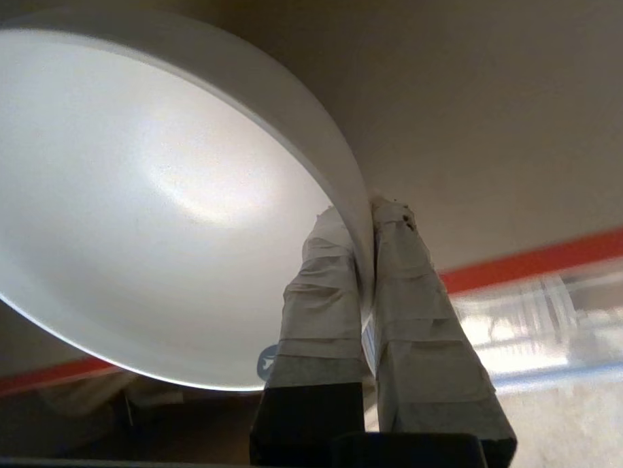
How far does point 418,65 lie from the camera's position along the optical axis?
17.5 centimetres

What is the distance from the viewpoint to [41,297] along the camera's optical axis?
149 millimetres

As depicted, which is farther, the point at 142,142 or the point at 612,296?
the point at 612,296

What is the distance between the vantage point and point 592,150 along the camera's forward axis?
0.14 meters

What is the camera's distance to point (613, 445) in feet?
1.73

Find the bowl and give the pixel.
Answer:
[114,193]

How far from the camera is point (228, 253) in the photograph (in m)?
0.16

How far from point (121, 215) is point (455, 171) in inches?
4.86

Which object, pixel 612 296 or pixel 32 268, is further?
pixel 612 296

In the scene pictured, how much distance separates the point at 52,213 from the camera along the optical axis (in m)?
0.15

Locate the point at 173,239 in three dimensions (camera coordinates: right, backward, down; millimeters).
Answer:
(-51, -164, 2)

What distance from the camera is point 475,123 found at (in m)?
0.16

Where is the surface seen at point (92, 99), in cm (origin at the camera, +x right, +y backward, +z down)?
(-6.7, -13.5, -4.1)

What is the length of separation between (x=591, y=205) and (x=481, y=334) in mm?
218

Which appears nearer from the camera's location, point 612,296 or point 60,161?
point 60,161

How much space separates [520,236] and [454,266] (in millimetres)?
25

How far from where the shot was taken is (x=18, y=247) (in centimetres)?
14.4
